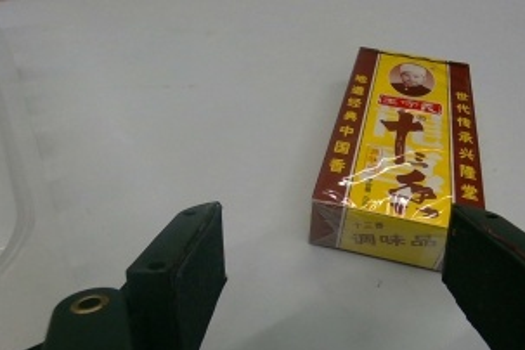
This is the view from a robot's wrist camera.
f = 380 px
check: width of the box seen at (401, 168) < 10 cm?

yes

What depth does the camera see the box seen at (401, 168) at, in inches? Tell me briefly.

The depth of the box seen at (401, 168) is 5.4 in.

